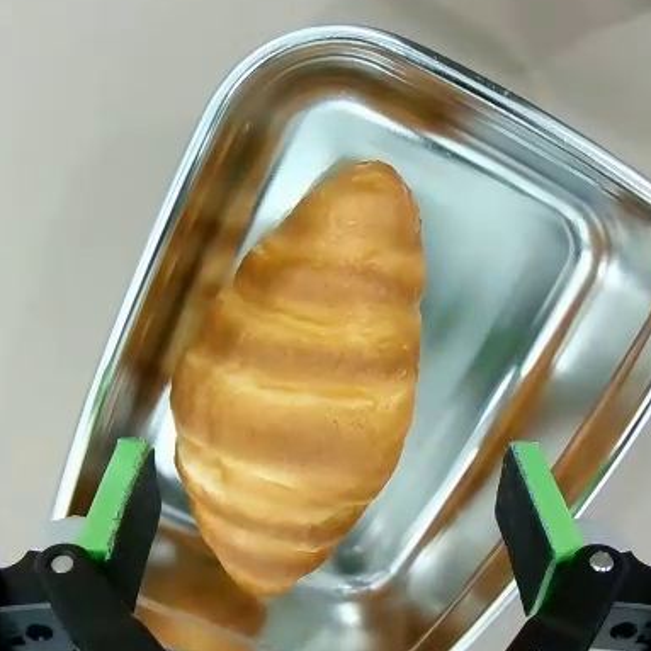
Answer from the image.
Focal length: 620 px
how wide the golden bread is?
6.6 cm or so.
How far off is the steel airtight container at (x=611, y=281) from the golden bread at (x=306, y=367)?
It's about 9.0 cm.
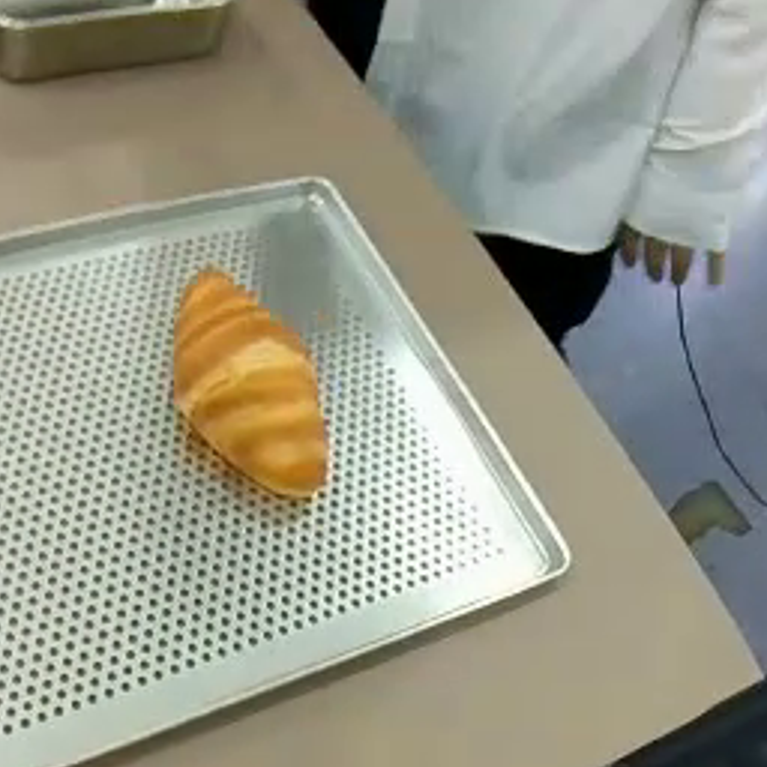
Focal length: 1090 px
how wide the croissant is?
7.3 cm or so.
